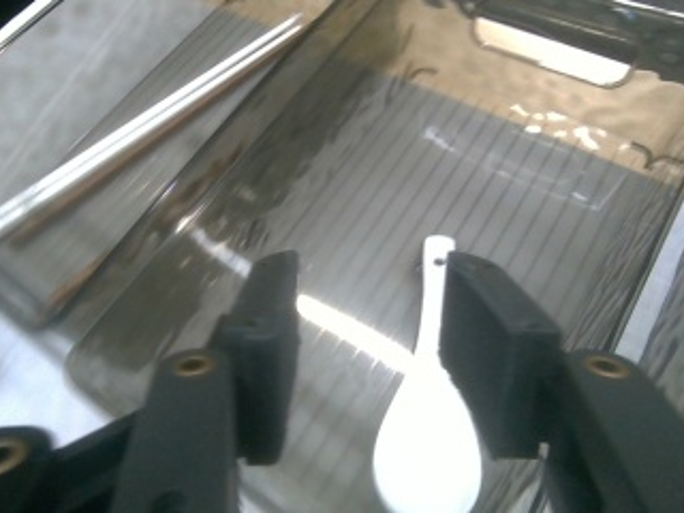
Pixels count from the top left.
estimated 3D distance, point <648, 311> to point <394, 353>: 4.8 inches
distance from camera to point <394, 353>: 8.8 inches
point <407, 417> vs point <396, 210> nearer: point <407, 417>
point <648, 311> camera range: 8.8 inches
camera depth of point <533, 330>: 2.9 inches
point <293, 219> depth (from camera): 10.3 inches
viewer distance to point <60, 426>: 8.9 inches
